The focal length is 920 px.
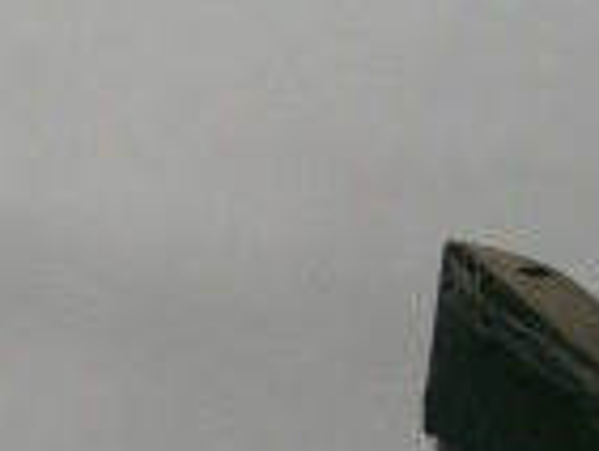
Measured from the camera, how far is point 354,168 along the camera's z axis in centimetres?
24.5

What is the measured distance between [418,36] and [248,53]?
49mm

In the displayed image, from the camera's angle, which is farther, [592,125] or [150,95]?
[150,95]

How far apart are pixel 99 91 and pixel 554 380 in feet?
0.743

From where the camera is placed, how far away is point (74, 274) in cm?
24.4

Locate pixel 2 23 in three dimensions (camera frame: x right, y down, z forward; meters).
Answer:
(-0.108, -0.074, 0.323)

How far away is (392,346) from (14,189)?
12.6cm

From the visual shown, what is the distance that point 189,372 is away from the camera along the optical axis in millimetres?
218

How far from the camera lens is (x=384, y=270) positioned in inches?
8.84

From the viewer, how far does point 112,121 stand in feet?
0.911

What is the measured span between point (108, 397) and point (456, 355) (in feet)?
0.443

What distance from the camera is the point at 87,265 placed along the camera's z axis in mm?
245

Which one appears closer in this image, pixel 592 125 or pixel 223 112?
pixel 592 125

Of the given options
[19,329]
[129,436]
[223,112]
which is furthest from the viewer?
[223,112]

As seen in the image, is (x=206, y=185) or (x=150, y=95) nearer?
(x=206, y=185)

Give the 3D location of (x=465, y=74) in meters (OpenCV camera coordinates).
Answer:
(0.041, -0.039, 0.256)

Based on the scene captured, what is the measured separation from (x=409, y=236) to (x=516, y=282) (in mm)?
133

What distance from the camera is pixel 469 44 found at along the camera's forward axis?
10.36 inches

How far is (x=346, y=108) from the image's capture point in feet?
0.849

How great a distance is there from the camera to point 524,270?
0.100m

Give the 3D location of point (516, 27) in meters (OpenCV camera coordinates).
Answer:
(0.055, -0.052, 0.263)

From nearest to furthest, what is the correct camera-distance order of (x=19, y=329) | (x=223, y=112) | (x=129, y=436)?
1. (x=129, y=436)
2. (x=19, y=329)
3. (x=223, y=112)

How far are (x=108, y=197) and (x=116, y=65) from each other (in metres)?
0.056
